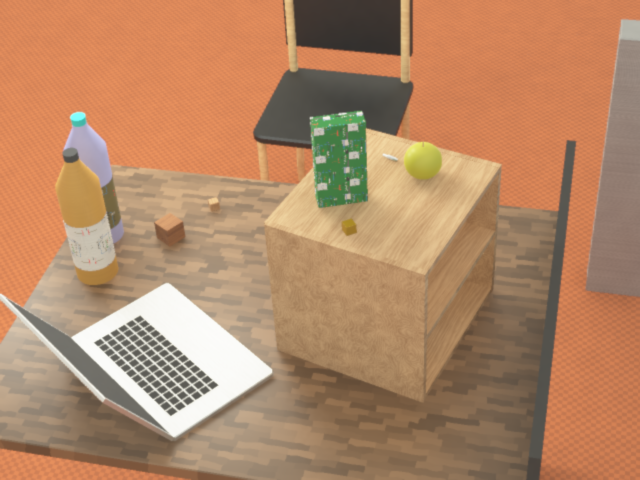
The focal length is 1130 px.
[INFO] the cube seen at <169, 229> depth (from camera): 2.4 meters
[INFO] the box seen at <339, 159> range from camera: 2.0 meters
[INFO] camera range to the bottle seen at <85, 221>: 2.3 meters
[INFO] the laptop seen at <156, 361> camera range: 2.2 meters
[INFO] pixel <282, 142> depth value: 3.5 meters
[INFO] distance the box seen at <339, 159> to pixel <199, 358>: 0.5 meters
